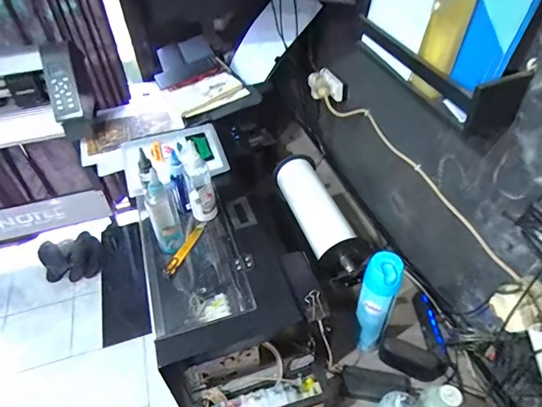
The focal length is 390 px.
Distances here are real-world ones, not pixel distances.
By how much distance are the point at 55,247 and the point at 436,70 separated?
2036mm

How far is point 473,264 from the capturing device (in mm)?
888

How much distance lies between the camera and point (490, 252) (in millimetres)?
840

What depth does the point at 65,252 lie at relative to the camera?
2.079 metres

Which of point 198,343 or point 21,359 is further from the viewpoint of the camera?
point 21,359

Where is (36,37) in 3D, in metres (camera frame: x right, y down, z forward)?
(-0.804, -0.569, 1.343)

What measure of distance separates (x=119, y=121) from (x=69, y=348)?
39.37 inches

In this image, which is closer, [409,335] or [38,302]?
[409,335]

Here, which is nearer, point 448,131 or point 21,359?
point 448,131

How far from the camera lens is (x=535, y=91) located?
64.2cm

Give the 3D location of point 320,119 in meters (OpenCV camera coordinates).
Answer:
(0.176, -0.299, 1.398)

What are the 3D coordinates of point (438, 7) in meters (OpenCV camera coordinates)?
(0.293, -0.344, 0.686)

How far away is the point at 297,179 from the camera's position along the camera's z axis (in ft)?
3.407

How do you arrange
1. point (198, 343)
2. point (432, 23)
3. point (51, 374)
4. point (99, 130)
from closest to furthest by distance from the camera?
point (198, 343) → point (432, 23) → point (99, 130) → point (51, 374)

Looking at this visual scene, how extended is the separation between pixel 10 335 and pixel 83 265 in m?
0.428

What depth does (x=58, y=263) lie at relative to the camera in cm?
203.6

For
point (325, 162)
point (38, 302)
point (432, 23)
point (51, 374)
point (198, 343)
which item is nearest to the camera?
point (198, 343)

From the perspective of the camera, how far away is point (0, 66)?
1263 millimetres

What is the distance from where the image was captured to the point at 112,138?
4.645ft

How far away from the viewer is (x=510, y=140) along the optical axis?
719 millimetres

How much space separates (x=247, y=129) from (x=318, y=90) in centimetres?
30.6

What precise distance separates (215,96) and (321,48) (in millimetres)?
406

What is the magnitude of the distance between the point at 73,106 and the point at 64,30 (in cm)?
40.0
